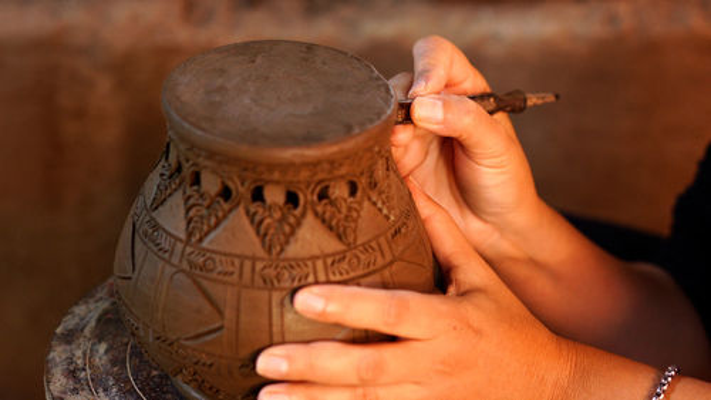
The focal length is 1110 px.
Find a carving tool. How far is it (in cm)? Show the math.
Position in the image: (491, 103)
Edges: (398, 111), (559, 96)
Apparent span = √((559 − 398)² + (111 − 96)²) = 162 px
Physical span ≈ 8.5 cm
Distance from the camera = focal length × physical span ÷ apparent span = 1110 × 8.5 ÷ 162 = 58.2 cm
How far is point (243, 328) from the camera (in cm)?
46.1
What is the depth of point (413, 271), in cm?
49.0
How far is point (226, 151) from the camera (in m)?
0.44
